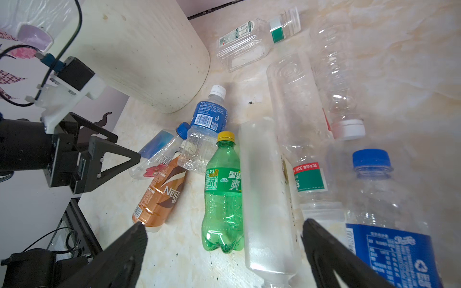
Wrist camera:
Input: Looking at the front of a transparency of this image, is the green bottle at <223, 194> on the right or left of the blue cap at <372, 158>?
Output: left
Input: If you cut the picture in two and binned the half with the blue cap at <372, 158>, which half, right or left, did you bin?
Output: right
